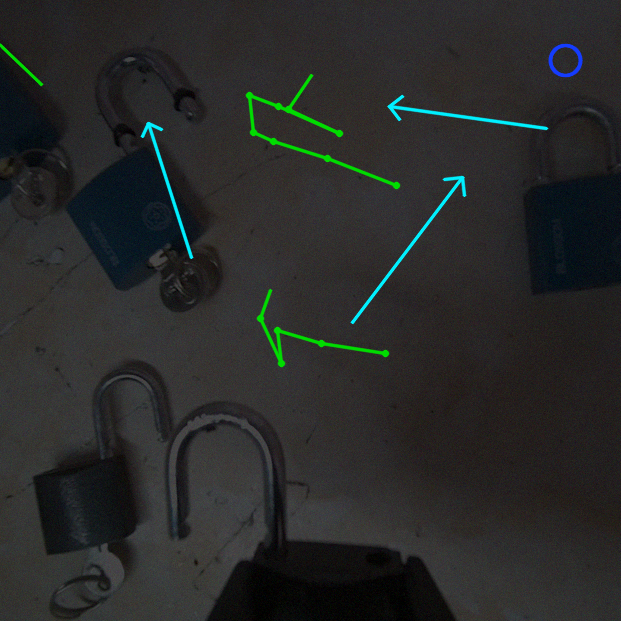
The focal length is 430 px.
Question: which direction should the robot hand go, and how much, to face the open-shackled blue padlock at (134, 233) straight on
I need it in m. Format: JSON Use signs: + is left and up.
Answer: {"left_m": 0.064, "up_m": 0.053}

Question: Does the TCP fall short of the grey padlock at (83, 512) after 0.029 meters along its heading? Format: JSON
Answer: {"result": true}

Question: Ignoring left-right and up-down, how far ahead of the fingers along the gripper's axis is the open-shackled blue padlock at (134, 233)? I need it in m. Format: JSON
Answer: {"result_m": 0.092}

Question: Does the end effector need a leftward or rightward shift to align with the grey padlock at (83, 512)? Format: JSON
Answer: {"result": "left"}

